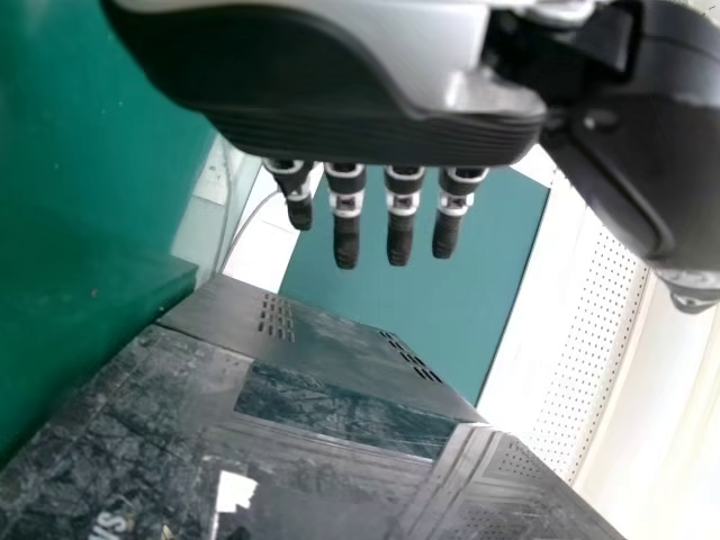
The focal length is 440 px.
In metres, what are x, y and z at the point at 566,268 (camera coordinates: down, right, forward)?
(0.026, 0.413, 0.886)

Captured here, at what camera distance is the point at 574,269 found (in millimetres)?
895

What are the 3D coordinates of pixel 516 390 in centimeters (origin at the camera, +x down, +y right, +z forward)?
(28.6, 30.7, 88.1)

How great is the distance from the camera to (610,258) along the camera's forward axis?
92.9cm

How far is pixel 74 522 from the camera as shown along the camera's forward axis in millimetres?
95

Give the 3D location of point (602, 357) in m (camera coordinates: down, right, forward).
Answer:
(0.242, 0.550, 0.954)

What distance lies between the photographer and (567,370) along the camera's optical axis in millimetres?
921

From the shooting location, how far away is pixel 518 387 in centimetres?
88.2

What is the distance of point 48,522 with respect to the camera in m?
0.09

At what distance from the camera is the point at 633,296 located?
0.97m

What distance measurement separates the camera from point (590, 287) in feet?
3.01

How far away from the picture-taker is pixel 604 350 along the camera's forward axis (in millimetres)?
954
